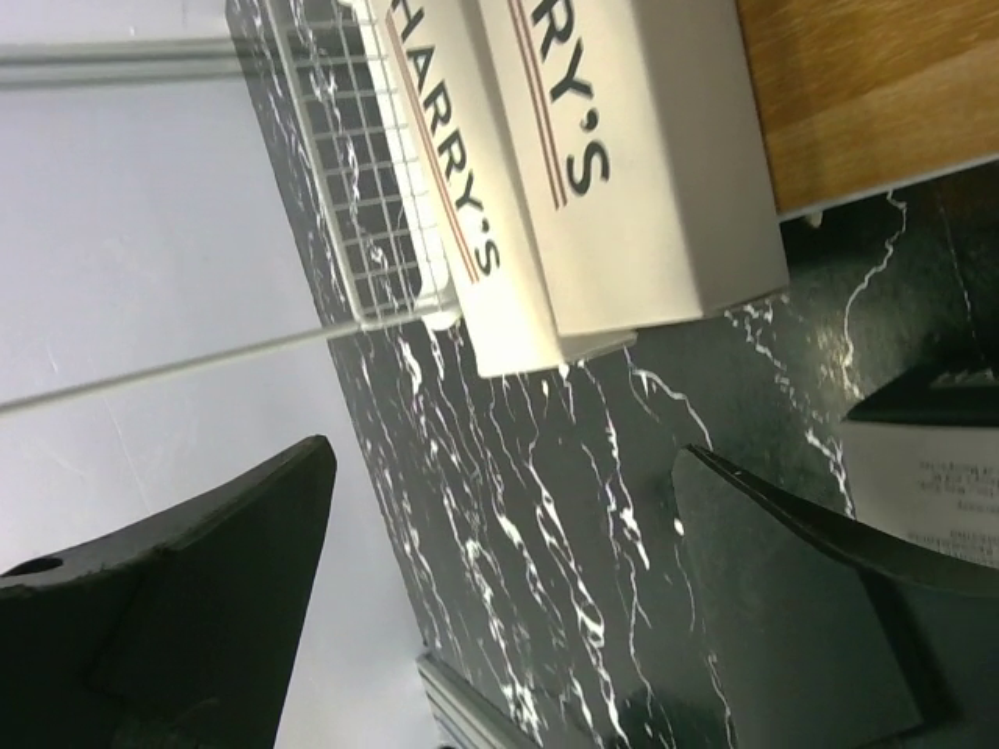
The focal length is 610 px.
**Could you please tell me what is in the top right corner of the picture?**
It is a brown wooden surface with visible grain.

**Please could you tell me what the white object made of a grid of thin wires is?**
It appears to be a wire rack or basket.

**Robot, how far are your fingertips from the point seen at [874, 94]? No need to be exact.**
0.11 m.

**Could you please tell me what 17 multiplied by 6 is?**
102

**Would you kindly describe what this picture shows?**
A sideways view from between two dark gripper fingers shows white boxes, a white wire rack and a wooden surface around a dark surface with white veins, beside a pale wall.

